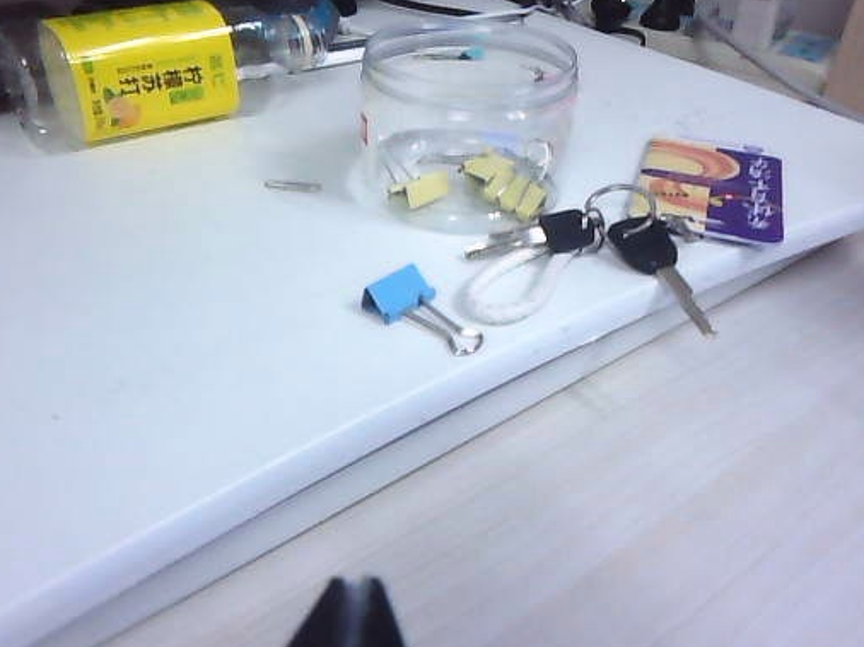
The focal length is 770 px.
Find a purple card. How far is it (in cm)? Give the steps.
Position in the image: (714, 190)
Edges: (638, 182), (782, 200)
Size in pixels = √((782 − 638)² + (200 − 182)²) = 145 px
Real size ≈ 6.9 cm
Depth = focal length × real size / size in pixels = 770 × 6.9 / 145 = 36.6 cm
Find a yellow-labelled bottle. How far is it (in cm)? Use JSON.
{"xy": [149, 50], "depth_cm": 39.2}
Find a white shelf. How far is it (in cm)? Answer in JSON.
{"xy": [81, 393], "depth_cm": 25.4}
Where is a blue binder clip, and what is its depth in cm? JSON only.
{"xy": [400, 294], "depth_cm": 29.6}
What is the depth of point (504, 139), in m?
0.34
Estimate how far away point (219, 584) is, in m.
0.27
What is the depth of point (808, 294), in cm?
42.6
